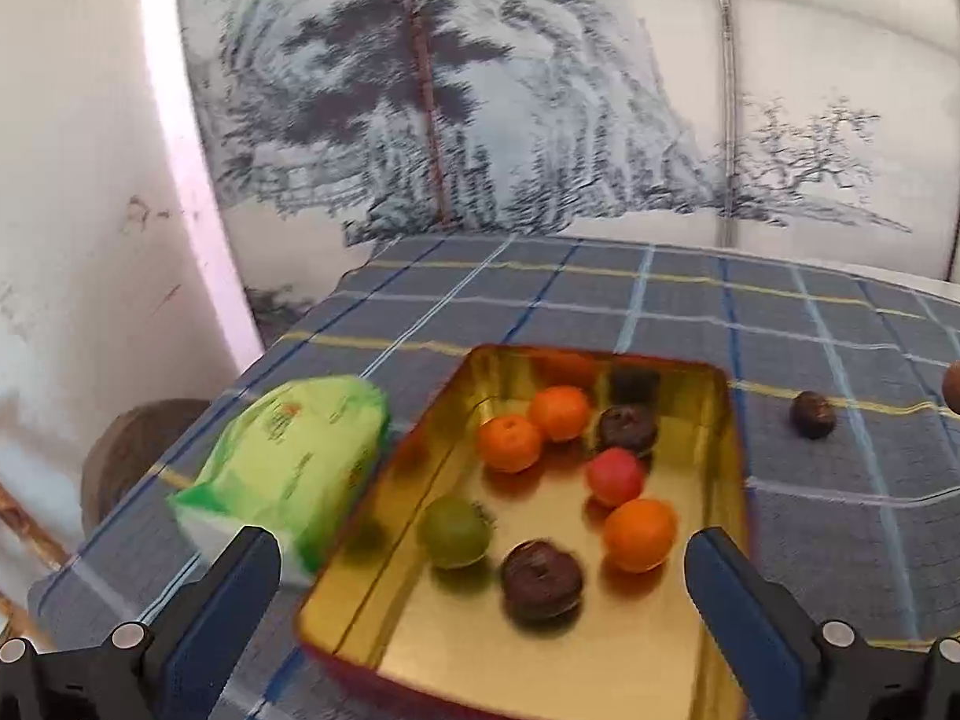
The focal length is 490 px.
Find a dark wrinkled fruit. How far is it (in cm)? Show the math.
Position in the image: (627, 426)
Edges: (598, 423), (657, 433)
Size in pixels = √((657 − 598)² + (433 − 423)²) = 60 px
Actual size ≈ 3.8 cm
Depth = focal length × actual size ÷ size in pixels = 490 × 3.8 ÷ 60 = 31.0 cm
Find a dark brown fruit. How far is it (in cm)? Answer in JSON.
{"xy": [814, 419], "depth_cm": 28.5}
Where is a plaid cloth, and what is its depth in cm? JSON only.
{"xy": [876, 522], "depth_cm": 22.0}
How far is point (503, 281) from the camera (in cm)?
57.1
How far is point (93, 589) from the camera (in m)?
0.230
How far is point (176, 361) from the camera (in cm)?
90.0
